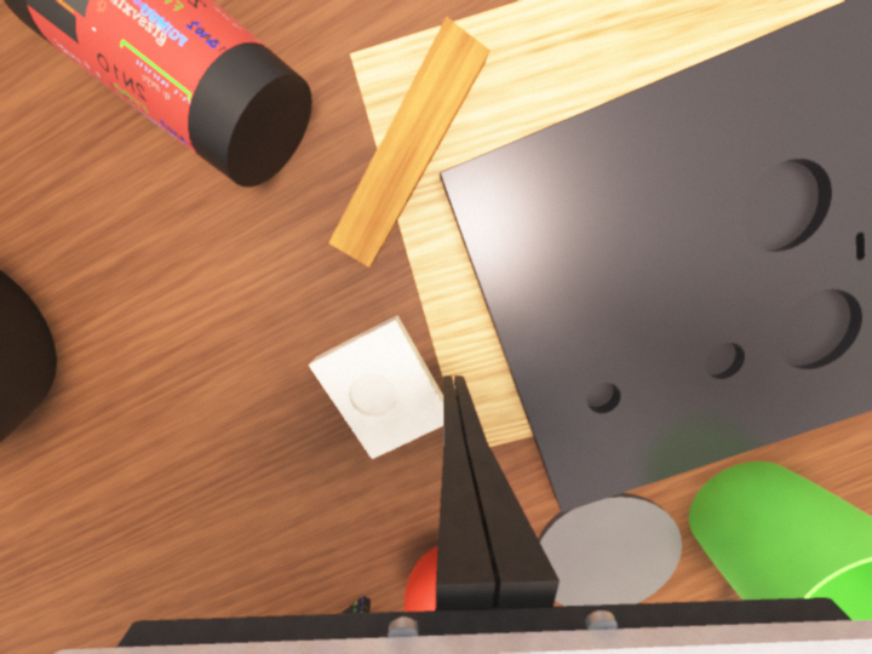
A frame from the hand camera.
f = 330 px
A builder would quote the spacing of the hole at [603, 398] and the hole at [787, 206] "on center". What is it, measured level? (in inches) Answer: 4.8
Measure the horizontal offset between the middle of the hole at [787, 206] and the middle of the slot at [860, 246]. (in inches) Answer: 1.8
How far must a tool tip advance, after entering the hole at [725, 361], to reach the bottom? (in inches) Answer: 0.2
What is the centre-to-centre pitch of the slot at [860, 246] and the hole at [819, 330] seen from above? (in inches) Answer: 1.7
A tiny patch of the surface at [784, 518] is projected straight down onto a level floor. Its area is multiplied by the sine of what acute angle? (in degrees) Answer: 2
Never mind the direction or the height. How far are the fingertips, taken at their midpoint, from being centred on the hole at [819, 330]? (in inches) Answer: 7.6
